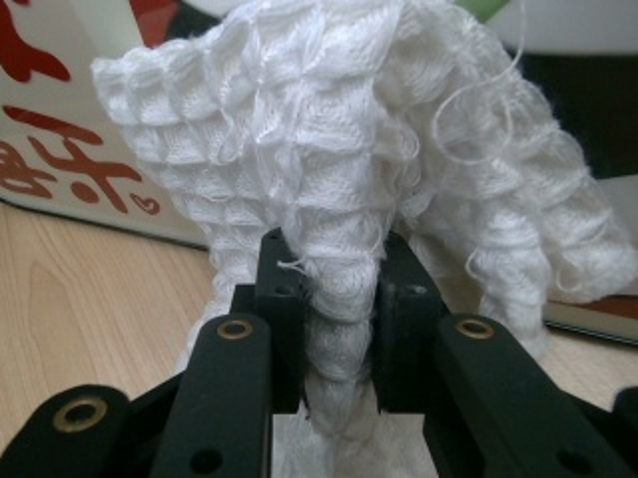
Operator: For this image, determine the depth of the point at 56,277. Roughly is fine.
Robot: 19 centimetres
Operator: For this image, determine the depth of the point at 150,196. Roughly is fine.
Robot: 15 centimetres
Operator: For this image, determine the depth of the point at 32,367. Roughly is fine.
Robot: 17 centimetres
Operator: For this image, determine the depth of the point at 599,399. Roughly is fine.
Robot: 13 centimetres
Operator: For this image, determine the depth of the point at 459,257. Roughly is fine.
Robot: 9 centimetres
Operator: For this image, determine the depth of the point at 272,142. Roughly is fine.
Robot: 8 centimetres
